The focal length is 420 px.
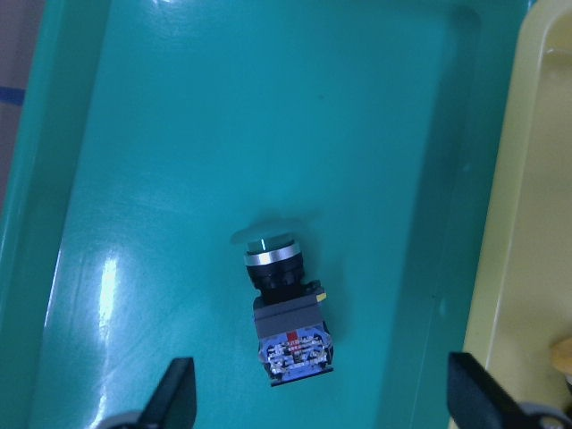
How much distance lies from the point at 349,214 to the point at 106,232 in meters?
0.134

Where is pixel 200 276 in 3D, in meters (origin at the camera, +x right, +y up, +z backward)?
(-0.048, -0.034, -0.230)

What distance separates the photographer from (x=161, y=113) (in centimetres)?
23.0

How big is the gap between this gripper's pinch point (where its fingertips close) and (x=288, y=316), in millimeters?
43

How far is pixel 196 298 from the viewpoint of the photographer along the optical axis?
0.752ft

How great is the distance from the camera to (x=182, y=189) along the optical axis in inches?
9.06

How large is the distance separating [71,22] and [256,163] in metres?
0.118

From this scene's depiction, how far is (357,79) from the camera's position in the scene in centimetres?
23.3

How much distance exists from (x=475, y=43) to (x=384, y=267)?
5.37 inches

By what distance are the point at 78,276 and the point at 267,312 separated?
0.358 ft

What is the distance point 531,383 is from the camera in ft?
0.759

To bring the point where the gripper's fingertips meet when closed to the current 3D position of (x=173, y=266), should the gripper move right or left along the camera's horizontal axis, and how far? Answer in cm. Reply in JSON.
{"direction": "left", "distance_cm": 7.5}

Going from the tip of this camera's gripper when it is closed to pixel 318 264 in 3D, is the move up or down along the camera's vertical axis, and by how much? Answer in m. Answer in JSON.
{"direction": "up", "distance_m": 0.030}

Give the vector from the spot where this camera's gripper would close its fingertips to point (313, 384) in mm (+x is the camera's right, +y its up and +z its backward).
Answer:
(2, -37, -70)

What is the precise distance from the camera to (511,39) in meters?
0.213

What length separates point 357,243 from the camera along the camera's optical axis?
0.232 metres

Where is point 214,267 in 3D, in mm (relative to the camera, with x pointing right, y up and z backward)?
(-41, -29, -230)

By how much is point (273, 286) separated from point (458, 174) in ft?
0.396

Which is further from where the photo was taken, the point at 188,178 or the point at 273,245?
the point at 188,178

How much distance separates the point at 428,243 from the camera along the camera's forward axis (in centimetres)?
23.2

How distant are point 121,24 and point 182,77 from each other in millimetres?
45

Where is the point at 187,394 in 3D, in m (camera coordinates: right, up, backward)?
(-0.033, -0.058, -0.135)

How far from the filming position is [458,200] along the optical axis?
0.746 feet

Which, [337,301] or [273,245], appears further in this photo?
[337,301]

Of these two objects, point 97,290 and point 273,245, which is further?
point 97,290
